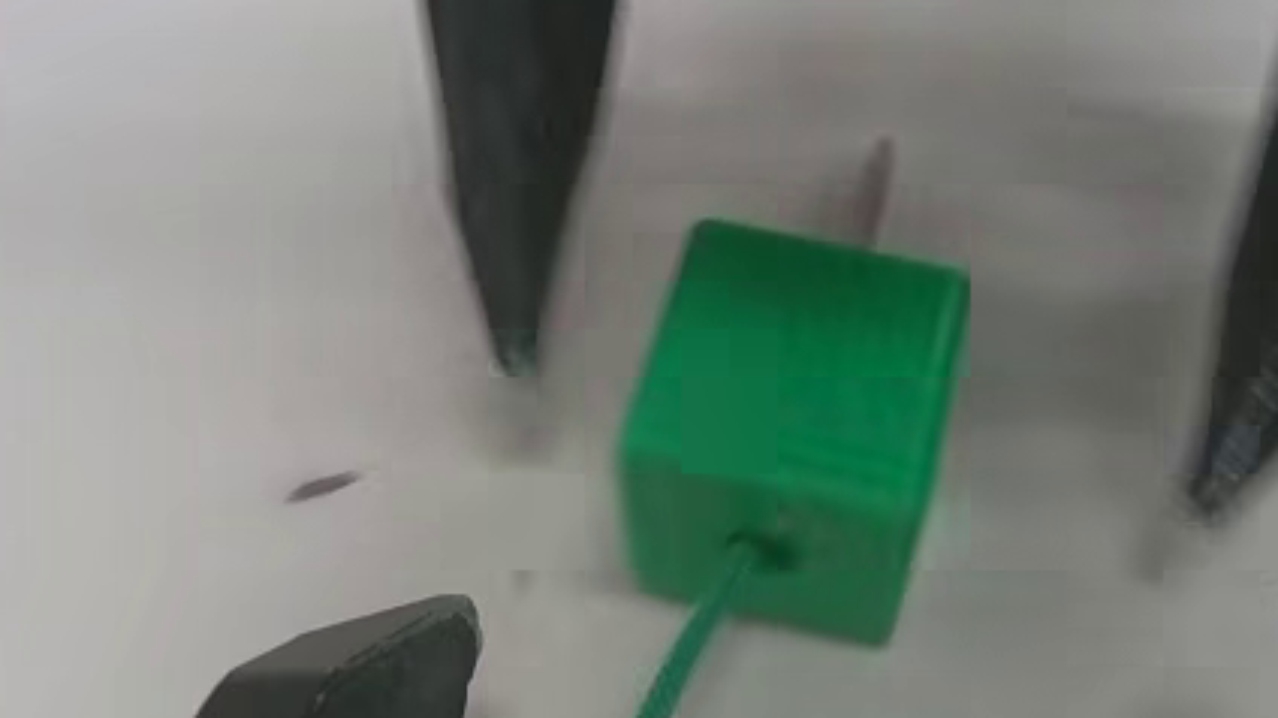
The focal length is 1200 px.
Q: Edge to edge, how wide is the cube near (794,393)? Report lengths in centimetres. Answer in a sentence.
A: The real width of the cube near (794,393) is roughly 2.8 centimetres.
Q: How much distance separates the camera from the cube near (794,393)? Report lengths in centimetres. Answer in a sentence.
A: The cube near (794,393) has a depth from the camera of 10.9 centimetres.
